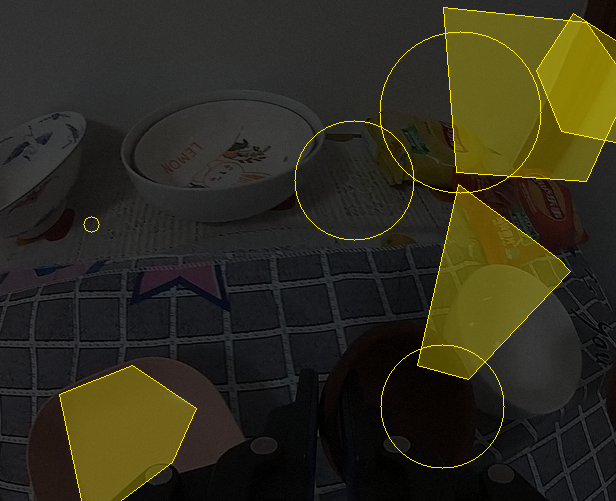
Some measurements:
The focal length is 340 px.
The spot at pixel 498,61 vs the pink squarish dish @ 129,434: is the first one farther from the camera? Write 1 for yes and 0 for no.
1
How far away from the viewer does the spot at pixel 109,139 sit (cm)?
36.8
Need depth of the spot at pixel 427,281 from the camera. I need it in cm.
29.0
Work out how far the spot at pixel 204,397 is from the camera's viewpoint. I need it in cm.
17.8
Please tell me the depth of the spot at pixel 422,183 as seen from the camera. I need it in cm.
37.8
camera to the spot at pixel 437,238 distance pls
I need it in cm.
32.2
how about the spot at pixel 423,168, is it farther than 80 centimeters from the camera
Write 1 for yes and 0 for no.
0
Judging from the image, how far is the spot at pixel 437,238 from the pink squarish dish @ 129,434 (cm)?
31.5
